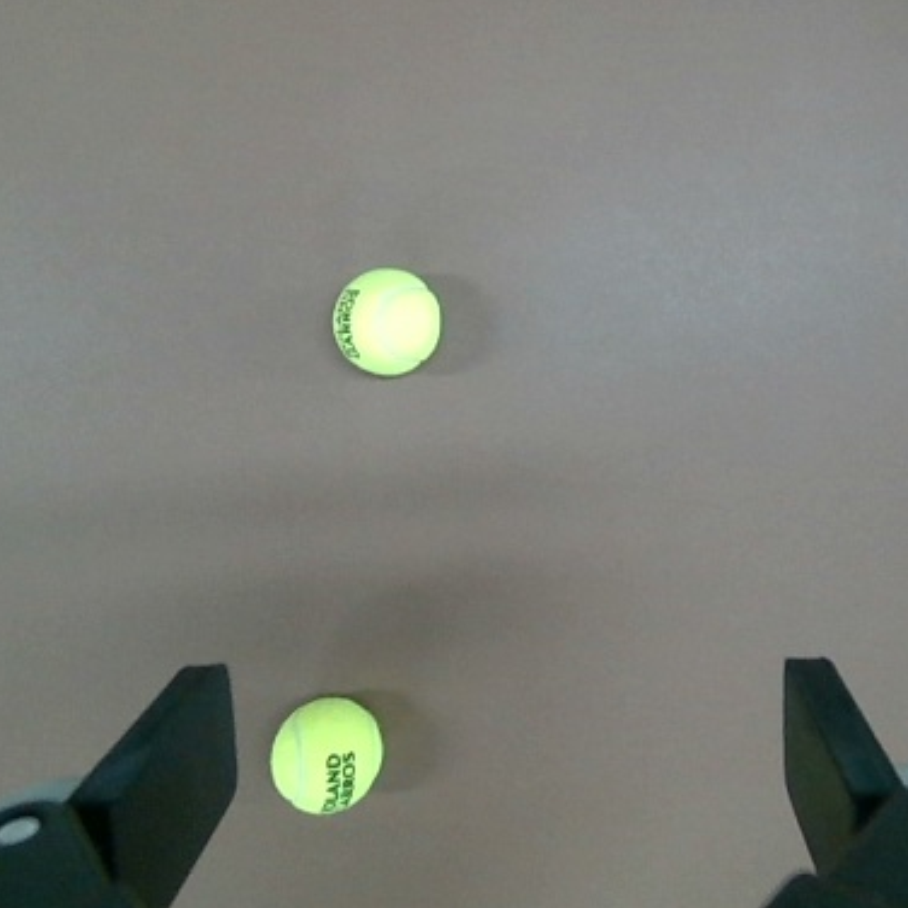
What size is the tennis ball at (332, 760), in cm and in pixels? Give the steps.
Real span ~ 6.6 cm
Edge pixels: (289, 717), (366, 794)
Span in the image = sqrt((366 - 289)**2 + (794 - 717)**2) = 109 px
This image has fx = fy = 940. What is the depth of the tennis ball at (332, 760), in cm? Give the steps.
Distance = focal length * real span / span in the image = 940 * 6.6 / 109 = 56.9 cm
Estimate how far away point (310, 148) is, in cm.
62.6
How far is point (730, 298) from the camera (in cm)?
62.6
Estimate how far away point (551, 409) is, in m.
0.624
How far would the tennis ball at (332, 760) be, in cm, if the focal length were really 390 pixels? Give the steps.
Distance = focal length * real span / span in the image = 390 * 6.6 / 109 = 23.6 cm
